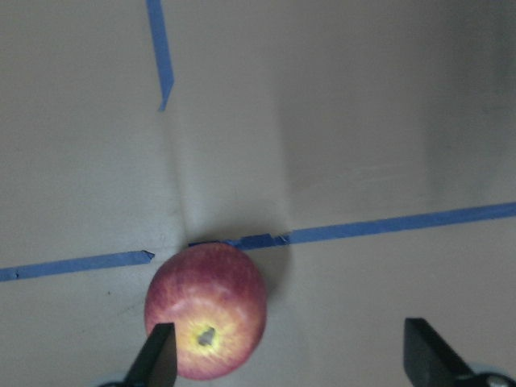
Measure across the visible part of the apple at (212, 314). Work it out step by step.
Physical span: about 7.2 cm
Edge pixels: (170, 258), (246, 359)
Span in pixels = sqrt((246 - 170)^2 + (359 - 258)^2) = 126 px
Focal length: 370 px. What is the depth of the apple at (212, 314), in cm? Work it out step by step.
Distance = focal length * physical span / span in pixels = 370 * 7.2 / 126 = 21.1 cm
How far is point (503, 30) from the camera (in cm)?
23.6
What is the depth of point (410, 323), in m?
0.14
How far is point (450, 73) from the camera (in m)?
0.24
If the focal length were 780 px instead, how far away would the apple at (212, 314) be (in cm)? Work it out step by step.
Distance = focal length * physical span / span in pixels = 780 * 7.2 / 126 = 44.6 cm
